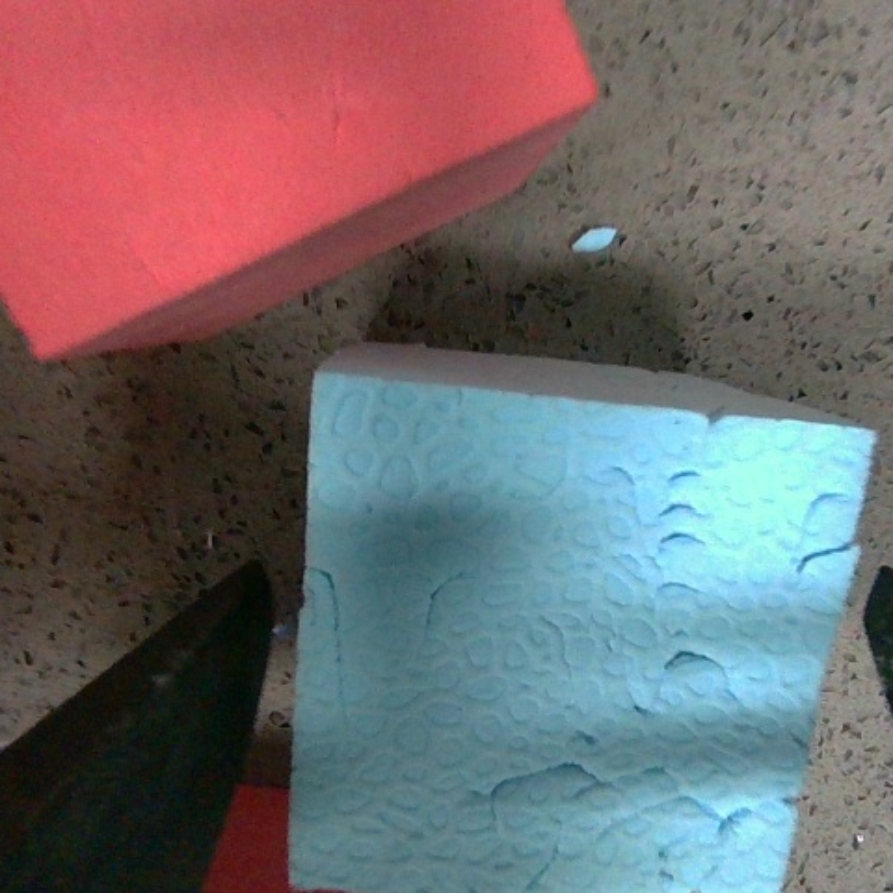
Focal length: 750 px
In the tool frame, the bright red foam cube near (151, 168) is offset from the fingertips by 40 mm to the left, 56 mm up and 10 mm back.
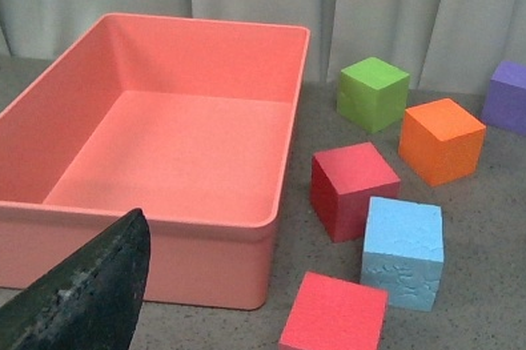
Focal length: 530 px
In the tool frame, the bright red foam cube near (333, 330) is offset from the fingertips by 1 mm to the left, 210 mm down and 149 mm forward.
